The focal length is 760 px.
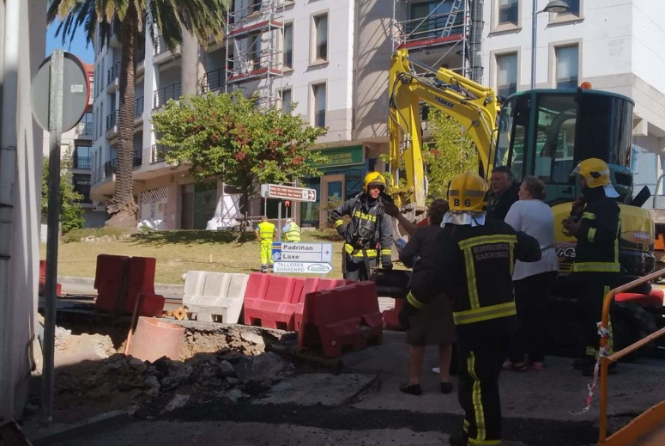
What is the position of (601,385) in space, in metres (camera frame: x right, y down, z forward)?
(1.45, 0.87, 4.11)

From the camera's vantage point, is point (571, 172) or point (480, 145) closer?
point (571, 172)

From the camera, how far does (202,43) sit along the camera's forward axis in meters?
31.9

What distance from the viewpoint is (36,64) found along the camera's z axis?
662 cm

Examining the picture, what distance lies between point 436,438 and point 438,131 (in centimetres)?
2059

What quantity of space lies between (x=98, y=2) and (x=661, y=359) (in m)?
25.4

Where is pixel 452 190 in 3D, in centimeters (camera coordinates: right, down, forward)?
(76, -21, 486)

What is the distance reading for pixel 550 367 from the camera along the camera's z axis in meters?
7.10

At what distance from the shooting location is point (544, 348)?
23.8ft

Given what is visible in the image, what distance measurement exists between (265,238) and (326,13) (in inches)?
722

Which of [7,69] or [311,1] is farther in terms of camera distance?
[311,1]

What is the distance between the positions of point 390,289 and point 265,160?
781 inches

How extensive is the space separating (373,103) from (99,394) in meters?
27.3

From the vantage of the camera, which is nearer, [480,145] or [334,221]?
[334,221]

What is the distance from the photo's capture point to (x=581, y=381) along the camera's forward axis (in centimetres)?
654

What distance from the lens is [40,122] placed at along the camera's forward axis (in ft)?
18.7

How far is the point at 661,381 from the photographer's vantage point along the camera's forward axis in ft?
21.1

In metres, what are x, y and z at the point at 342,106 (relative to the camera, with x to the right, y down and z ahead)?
(0.46, -5.27, 34.37)

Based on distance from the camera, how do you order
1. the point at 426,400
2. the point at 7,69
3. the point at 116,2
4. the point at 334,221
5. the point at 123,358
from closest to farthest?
the point at 7,69 < the point at 426,400 < the point at 123,358 < the point at 334,221 < the point at 116,2

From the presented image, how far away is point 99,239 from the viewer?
105 ft

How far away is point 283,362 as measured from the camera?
784cm

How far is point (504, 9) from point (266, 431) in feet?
91.2

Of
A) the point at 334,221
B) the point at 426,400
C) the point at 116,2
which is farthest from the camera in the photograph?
the point at 116,2
